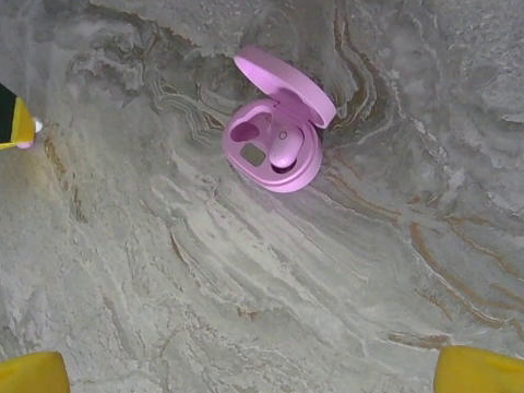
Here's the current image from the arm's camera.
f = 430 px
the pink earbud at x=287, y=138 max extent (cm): 2.1
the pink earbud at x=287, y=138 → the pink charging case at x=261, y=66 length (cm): 3.6
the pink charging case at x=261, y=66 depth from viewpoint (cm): 18.9
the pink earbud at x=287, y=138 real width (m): 0.015
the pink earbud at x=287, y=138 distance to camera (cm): 20.6
